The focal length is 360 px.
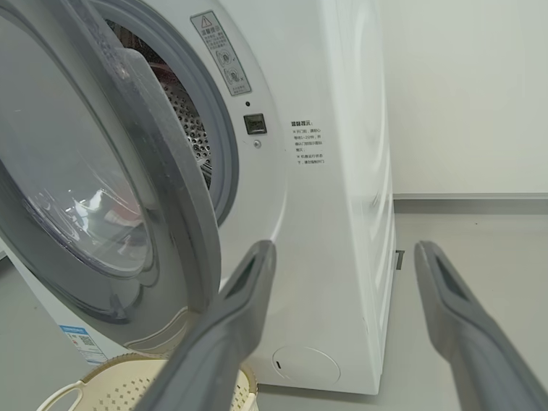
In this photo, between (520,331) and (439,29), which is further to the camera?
(439,29)

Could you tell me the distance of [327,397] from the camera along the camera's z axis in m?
0.541

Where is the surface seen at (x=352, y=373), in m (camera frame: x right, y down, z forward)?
(0.114, 0.250, 0.493)

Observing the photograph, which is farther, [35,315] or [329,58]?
[35,315]

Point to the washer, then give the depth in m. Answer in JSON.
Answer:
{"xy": [337, 176], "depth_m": 0.361}

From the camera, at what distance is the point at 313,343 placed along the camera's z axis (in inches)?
19.23

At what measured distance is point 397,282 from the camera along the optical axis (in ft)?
2.482

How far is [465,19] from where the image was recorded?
73.7cm

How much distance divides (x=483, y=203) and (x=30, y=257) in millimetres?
1047

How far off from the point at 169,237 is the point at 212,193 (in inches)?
7.08

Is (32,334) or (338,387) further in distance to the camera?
(32,334)

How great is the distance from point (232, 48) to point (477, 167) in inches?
28.97

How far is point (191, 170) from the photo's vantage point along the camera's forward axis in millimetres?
247

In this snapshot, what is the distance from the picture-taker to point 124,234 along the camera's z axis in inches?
20.99

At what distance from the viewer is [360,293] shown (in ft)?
1.380

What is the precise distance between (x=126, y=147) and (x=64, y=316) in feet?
1.807

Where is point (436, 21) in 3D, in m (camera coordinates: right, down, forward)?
(0.351, -0.400, 0.761)

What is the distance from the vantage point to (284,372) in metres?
0.538
